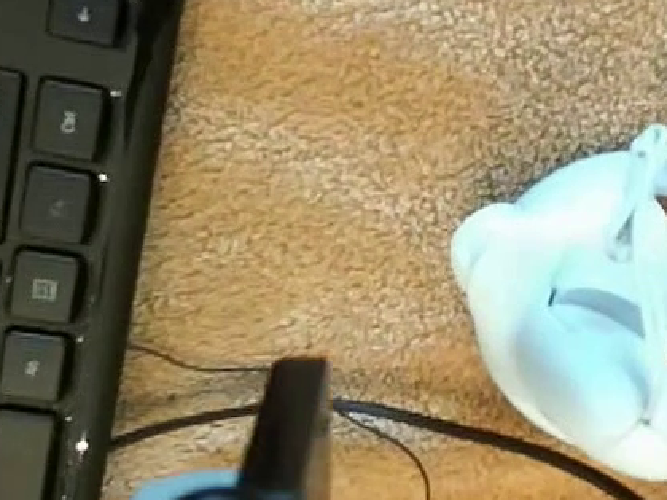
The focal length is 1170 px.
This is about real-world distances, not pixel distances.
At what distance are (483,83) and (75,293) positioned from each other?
0.131 meters

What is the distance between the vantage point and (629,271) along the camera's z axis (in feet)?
0.989

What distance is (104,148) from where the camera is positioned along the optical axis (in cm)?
32.7

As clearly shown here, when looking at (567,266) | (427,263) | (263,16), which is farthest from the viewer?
(427,263)

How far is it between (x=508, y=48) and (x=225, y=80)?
0.270 feet

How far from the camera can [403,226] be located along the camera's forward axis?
0.355 metres

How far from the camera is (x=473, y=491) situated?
0.379 meters

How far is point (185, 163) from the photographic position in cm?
34.7

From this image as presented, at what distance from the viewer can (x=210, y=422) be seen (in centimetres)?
36.4

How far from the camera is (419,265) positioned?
35.9cm

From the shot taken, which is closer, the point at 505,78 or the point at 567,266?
the point at 567,266

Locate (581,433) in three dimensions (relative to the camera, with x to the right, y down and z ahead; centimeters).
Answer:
(5.6, 4.2, 26.0)

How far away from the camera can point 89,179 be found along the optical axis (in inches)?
12.79

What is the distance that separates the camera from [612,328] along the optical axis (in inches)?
10.80

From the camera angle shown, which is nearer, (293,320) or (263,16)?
(263,16)

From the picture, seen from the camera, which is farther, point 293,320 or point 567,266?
point 293,320

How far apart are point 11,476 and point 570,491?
0.176 metres

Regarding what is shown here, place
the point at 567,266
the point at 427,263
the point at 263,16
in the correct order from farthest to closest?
1. the point at 427,263
2. the point at 263,16
3. the point at 567,266

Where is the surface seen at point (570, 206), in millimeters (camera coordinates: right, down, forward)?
(67, -12, 324)

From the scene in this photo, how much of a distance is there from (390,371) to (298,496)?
9.66 inches

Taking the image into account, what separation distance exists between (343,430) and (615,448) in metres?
0.133

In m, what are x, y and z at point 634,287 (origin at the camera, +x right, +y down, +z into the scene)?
(0.078, 0.010, 0.296)

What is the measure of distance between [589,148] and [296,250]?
0.094 m
